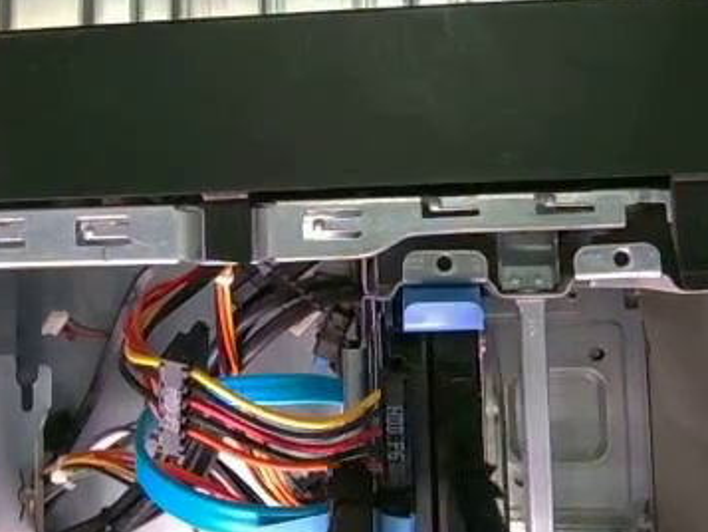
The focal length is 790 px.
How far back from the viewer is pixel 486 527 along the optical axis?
0.414 ft

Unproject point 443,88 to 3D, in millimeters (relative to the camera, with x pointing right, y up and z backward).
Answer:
(17, 34, -149)

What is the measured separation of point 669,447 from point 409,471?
0.160 m

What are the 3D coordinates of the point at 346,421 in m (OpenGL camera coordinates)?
(-0.002, -0.034, -0.177)

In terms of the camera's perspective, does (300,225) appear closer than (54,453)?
Yes

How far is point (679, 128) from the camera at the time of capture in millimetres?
144

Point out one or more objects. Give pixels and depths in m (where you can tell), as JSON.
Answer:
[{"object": "blue ribbon cable", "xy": [205, 507]}, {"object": "disk", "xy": [437, 461], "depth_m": 0.156}]

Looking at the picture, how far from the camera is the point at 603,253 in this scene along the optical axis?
15.9 cm

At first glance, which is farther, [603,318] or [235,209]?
[603,318]

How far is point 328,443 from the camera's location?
6.89 inches

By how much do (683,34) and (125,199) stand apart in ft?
0.373

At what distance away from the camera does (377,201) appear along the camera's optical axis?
0.504 feet

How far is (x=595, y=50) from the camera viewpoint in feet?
0.478

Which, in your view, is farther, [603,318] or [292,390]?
[603,318]

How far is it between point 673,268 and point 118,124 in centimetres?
11.3

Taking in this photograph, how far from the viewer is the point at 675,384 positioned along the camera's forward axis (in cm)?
26.6

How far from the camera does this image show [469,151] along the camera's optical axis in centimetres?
14.8
